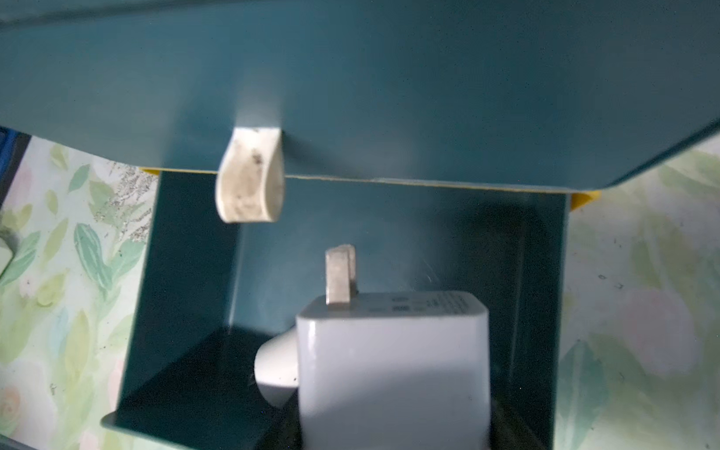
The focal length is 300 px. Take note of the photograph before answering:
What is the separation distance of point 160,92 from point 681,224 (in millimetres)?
216

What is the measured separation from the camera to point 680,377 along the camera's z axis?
127 mm

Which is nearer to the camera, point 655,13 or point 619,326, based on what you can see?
point 655,13

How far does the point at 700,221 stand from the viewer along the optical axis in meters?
0.132

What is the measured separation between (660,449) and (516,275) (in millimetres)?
96

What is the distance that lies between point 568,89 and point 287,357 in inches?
6.07

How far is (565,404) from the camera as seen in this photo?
0.141 metres

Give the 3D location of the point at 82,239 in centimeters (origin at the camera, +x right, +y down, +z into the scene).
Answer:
(-22.5, 1.1, 26.3)

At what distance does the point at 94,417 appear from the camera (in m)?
0.234

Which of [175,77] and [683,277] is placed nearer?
[175,77]

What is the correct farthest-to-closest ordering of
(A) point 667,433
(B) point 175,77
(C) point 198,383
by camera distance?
(C) point 198,383 → (A) point 667,433 → (B) point 175,77

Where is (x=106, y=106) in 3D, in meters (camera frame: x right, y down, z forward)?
(-0.060, -0.026, 0.076)

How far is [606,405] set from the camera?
135 mm

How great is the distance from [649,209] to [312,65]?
0.597ft

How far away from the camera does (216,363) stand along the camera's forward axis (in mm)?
202

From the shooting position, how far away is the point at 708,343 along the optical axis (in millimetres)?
125

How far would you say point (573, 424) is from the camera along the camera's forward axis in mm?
138

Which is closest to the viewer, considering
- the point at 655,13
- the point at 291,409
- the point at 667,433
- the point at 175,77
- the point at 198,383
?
the point at 655,13

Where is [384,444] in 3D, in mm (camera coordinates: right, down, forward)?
(6, 49, 71)

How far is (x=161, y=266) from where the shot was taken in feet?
0.539

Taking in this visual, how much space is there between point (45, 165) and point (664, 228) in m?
0.463

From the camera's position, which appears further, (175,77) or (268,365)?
(268,365)

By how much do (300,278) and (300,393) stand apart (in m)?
0.121
